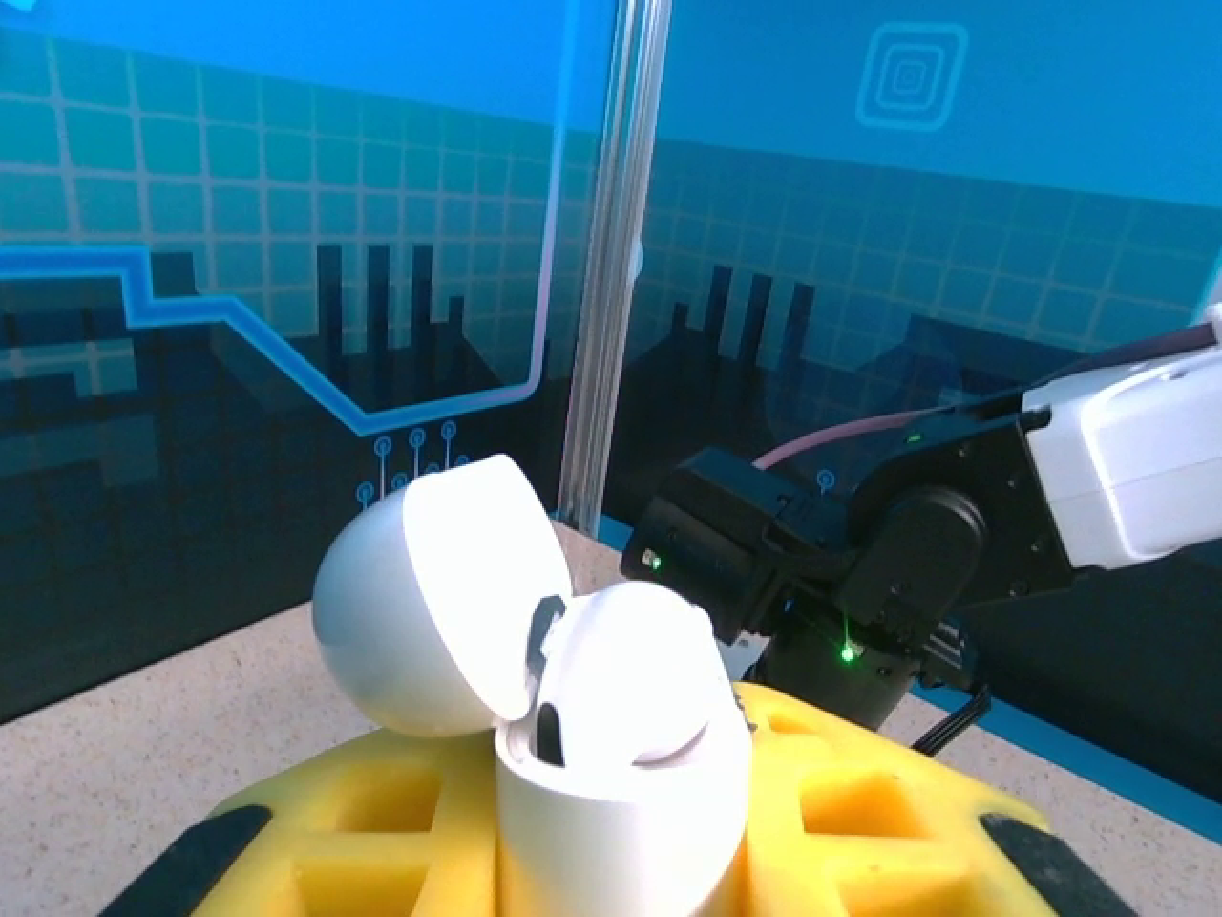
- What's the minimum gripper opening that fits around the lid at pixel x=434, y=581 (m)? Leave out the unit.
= 0.020
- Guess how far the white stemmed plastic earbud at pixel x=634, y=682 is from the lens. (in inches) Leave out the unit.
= 2.4
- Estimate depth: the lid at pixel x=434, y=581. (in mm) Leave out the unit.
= 53
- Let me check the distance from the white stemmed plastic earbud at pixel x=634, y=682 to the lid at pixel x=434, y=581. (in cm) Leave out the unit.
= 1.8
